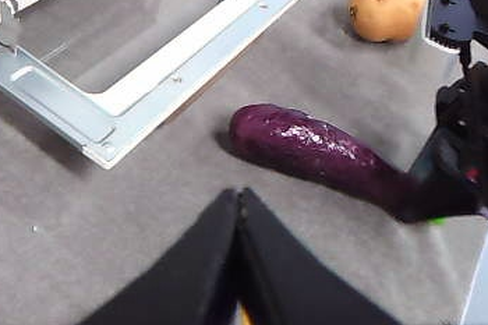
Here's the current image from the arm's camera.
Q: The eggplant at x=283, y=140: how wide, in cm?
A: 4.1 cm
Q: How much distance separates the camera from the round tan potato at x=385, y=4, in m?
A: 0.568 m
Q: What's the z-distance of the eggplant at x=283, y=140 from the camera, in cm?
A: 44.0 cm
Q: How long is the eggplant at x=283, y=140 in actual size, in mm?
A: 138 mm
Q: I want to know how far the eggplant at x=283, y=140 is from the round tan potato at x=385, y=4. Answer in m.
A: 0.197 m
